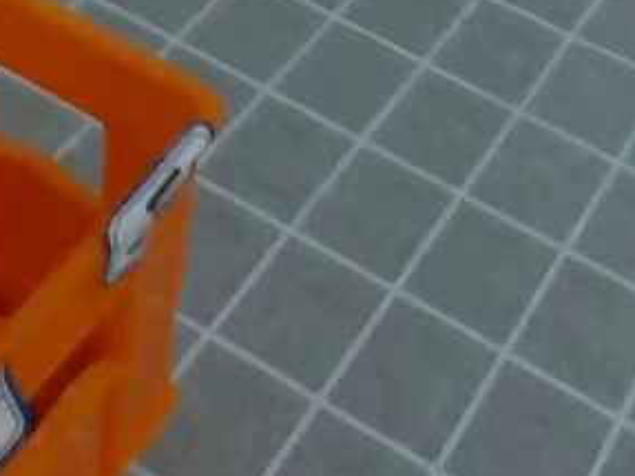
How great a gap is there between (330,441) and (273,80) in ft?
0.492

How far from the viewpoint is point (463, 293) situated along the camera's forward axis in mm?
450

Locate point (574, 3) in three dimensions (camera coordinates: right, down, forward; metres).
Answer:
(0.105, -0.096, 0.545)

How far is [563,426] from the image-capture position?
42.4cm

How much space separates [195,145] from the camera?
1.035 feet

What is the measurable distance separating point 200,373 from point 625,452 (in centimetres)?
13.3

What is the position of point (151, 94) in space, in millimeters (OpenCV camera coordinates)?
(-41, -36, 329)

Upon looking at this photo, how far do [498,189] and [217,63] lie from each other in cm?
11.5

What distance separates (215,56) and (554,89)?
0.429ft

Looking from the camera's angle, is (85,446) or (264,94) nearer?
(85,446)

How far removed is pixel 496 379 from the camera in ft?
1.414

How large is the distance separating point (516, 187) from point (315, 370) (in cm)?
11.0

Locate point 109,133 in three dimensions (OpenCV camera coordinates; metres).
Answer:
(-0.054, -0.027, 0.345)

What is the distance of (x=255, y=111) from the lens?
487 millimetres

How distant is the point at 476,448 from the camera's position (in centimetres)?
41.5

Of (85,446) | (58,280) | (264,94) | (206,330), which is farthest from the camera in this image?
(264,94)

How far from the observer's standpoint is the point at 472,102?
1.655 ft

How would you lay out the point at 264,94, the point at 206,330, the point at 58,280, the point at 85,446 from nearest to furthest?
the point at 58,280, the point at 85,446, the point at 206,330, the point at 264,94

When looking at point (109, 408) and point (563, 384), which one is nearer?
point (109, 408)

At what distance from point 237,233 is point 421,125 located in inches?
3.45

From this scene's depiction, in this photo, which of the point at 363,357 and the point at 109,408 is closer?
the point at 109,408

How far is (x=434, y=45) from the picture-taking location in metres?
0.520

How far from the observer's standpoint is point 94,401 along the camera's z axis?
340 millimetres
